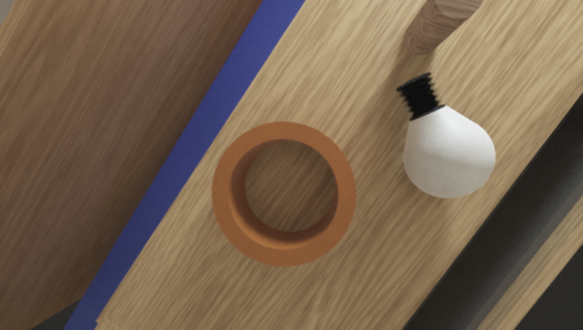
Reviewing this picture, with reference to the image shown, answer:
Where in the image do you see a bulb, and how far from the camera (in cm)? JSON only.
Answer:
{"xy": [443, 144], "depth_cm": 18.8}

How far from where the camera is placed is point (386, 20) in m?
0.240

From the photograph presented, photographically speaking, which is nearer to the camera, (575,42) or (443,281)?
(575,42)

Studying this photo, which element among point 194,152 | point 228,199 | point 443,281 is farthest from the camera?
point 194,152

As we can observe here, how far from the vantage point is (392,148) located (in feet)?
0.796

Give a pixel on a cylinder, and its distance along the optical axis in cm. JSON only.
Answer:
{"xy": [437, 23], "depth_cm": 18.6}

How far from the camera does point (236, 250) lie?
0.258 metres

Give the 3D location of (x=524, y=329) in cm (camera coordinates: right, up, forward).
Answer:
(110.6, -78.0, 141.6)

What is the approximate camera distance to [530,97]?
23.2 centimetres

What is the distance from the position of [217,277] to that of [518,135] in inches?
10.68

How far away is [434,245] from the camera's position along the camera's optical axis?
24.2 centimetres

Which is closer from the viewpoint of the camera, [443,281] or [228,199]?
[228,199]

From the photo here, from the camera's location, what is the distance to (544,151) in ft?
1.092

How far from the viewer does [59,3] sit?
429 mm

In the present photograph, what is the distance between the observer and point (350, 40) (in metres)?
0.243

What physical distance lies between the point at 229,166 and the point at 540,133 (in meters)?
0.239

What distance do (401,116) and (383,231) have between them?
0.095 metres

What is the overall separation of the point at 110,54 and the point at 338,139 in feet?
1.730

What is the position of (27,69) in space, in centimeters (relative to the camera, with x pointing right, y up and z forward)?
(-39.2, 14.1, 44.3)
